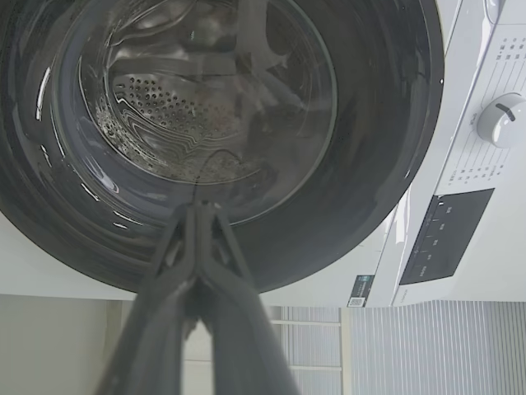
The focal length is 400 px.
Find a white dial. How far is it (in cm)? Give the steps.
Pixel: (505, 120)
Opposite edges: (494, 144), (520, 95)
Apparent size = √((520 − 494)² + (144 − 95)²) = 55 px
True size ≈ 5.7 cm
Distance from the camera = focal length × true size ÷ apparent size = 400 × 5.7 ÷ 55 = 41.5 cm
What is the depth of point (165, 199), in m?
0.555
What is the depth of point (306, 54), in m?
0.419
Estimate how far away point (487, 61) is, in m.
0.399
